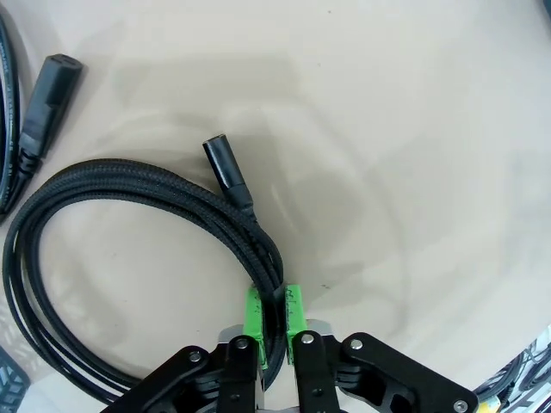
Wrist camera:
distance camera the surface at (101,302)
(in cm)
Answer: 15.7
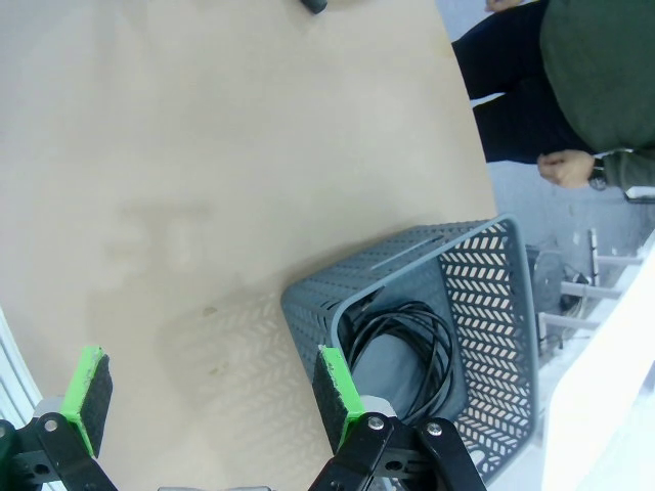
distance camera the surface at (324,191)
(in cm)
Answer: 34.0
